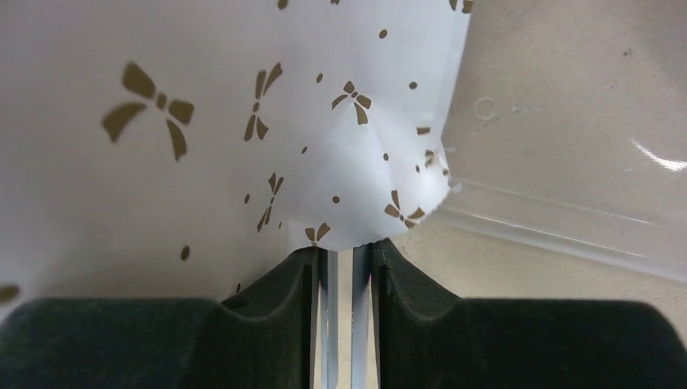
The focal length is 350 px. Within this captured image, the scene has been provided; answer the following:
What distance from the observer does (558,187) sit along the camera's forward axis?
0.583 ft

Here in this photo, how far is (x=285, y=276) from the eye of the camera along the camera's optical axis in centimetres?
9.2

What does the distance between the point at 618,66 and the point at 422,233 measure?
12.1 cm

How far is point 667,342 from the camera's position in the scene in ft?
0.104

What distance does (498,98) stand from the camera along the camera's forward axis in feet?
0.553

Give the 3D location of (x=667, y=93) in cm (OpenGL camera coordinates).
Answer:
(14.4, 4.8, -15.7)

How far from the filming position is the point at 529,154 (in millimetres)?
175

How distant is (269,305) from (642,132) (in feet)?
0.617

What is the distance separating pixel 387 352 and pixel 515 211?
13.0cm

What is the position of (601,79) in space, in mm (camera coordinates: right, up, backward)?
(116, 55, -159)

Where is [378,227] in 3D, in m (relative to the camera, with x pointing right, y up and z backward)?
(0.011, -0.010, -0.129)

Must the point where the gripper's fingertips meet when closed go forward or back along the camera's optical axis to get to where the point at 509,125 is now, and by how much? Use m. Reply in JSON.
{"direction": "forward", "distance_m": 0.022}

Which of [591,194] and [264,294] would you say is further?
[591,194]

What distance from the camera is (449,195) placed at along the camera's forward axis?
0.617 ft

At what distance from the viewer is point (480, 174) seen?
18.2 centimetres

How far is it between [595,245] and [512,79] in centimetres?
10.0

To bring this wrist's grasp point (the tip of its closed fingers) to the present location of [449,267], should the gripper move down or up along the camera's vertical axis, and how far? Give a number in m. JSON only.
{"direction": "down", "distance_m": 0.023}

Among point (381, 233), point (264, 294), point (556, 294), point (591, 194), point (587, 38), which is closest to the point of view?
point (264, 294)

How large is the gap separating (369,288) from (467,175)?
0.086m

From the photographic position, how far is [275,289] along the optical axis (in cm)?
8.3

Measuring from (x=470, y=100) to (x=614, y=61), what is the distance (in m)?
0.064

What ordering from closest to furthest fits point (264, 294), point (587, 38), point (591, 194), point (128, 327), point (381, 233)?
point (128, 327) → point (264, 294) → point (381, 233) → point (587, 38) → point (591, 194)

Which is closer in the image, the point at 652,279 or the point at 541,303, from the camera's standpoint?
the point at 541,303

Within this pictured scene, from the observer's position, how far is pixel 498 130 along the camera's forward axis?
17.3cm

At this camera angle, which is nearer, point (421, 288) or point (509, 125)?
point (421, 288)

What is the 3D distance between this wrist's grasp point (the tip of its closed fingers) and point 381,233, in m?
0.023

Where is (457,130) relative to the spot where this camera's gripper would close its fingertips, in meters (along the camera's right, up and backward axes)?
(0.056, 0.050, -0.027)
